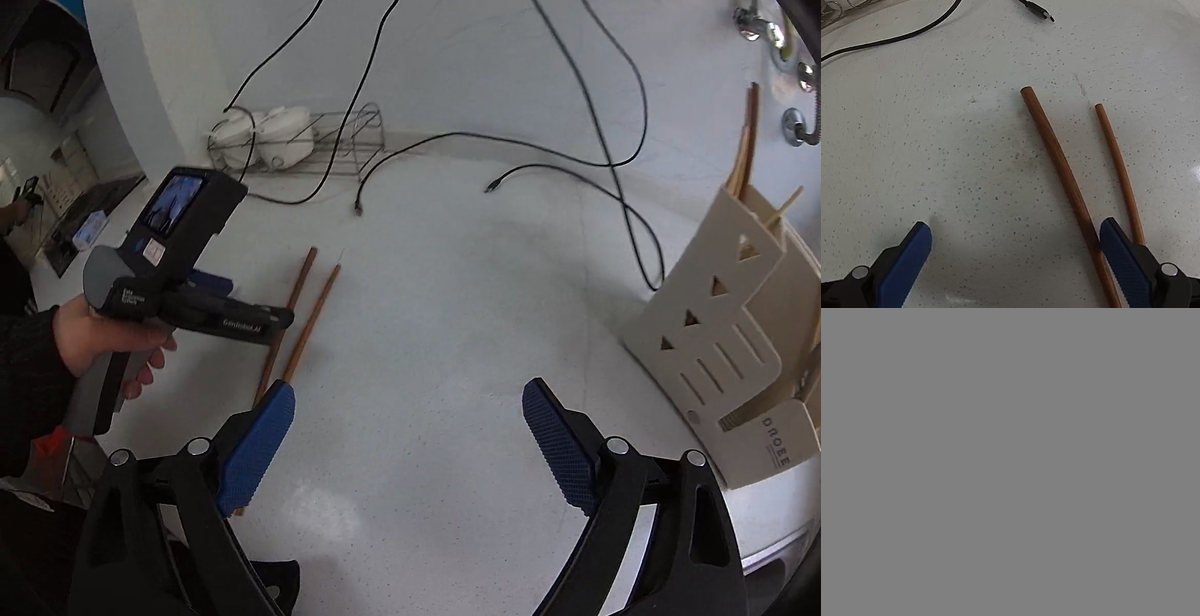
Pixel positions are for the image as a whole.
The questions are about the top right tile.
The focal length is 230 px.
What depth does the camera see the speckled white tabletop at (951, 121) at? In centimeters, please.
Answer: 13.8 cm
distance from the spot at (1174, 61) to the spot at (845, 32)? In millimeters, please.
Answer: 316 mm
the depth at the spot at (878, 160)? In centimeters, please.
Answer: 13.2 cm
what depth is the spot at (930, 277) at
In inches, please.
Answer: 4.4 in
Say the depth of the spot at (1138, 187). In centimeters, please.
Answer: 12.3 cm
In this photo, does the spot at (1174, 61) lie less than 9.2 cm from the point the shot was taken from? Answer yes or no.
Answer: No
